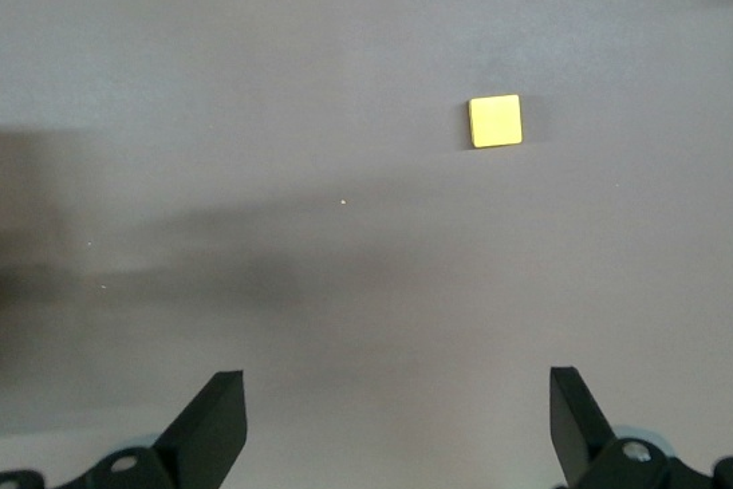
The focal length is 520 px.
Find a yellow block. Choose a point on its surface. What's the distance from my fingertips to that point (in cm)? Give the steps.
Where the fingertips would meet: at (398, 378), depth ≈ 16.4 cm
Yellow block: at (496, 114), depth ≈ 52.8 cm
Ahead = object depth - fingertip depth = 52.8 - 16.4 = 36.4 cm
Right of the fingertips ≈ 7.6 cm
Down from the fingertips ≈ -13.6 cm
Distance = √(ahead² + right² + down²) = √(36.4² + 7.6² + (-13.6)²) = 39.6 cm
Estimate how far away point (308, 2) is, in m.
0.558
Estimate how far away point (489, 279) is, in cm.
60.2
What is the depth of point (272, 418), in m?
0.641
